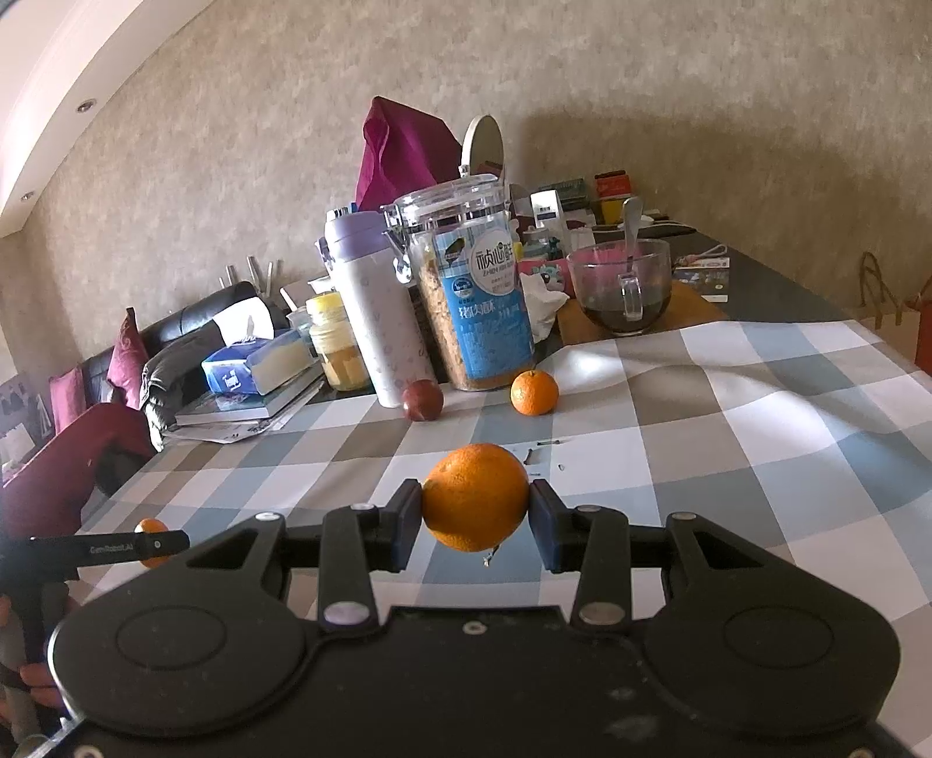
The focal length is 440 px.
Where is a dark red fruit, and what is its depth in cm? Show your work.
Location: (423, 400)
Edges: (402, 400), (444, 400)
Apparent size = 444 − 402 = 42 px
Actual size ≈ 3.6 cm
Distance from the camera = focal length × actual size / apparent size = 440 × 3.6 / 42 = 37.7 cm
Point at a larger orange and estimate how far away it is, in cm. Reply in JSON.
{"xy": [475, 505], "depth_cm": 12.9}
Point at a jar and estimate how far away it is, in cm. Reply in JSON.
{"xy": [466, 286], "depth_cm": 35.8}
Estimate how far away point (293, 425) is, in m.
0.453
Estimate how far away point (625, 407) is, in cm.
31.4
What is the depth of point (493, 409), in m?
0.370
